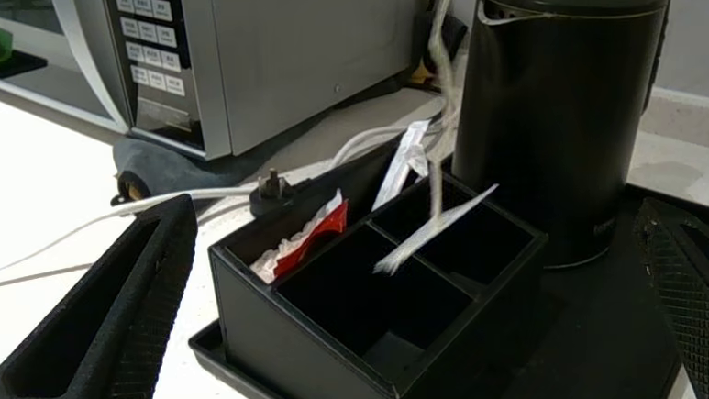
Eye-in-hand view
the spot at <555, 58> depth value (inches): 14.2
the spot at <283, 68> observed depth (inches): 22.5
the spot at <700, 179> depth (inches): 20.9
